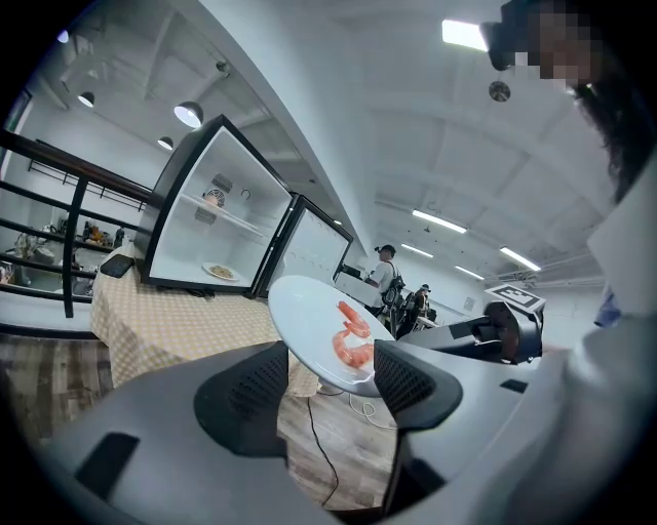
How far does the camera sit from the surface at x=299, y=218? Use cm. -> Maybe 61.2 centimeters.
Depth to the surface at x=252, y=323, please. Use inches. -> About 17.0 inches from the camera.
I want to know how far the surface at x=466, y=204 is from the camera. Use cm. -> 283.3 centimeters.
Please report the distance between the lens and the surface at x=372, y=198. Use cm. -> It's about 408.1 centimeters away.
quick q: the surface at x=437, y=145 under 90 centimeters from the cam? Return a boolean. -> False
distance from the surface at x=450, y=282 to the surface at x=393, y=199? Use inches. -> I'd say 159.3 inches.
